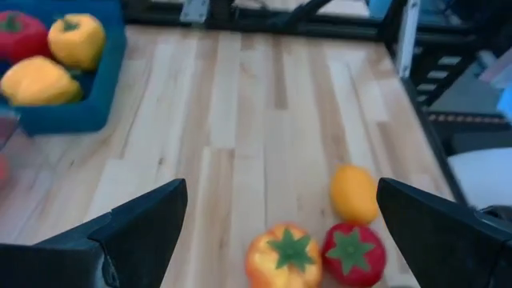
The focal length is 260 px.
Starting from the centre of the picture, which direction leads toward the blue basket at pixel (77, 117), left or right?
left
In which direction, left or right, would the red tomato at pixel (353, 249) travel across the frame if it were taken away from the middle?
right
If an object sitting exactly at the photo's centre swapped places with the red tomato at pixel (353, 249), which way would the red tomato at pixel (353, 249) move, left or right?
left
